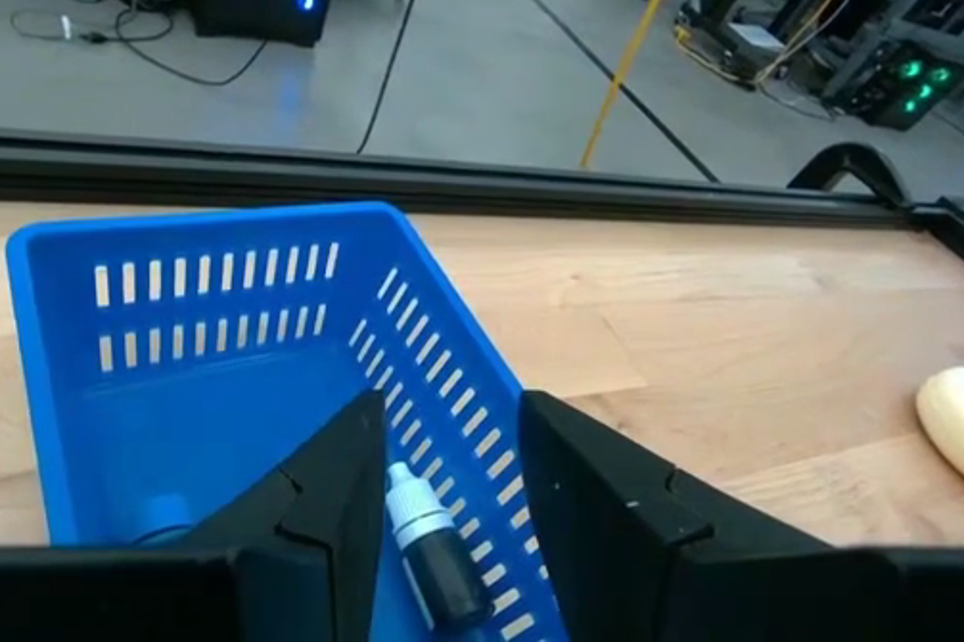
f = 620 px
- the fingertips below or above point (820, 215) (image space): Below.
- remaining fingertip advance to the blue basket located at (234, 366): 9.4 cm.
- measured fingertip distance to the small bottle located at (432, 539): 7.8 cm.
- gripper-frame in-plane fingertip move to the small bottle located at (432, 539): Right by 0.1 cm, down by 6.5 cm.
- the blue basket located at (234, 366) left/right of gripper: Left.
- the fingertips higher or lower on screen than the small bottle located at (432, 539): Higher.
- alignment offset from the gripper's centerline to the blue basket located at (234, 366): Left by 6.4 cm, down by 3.7 cm.
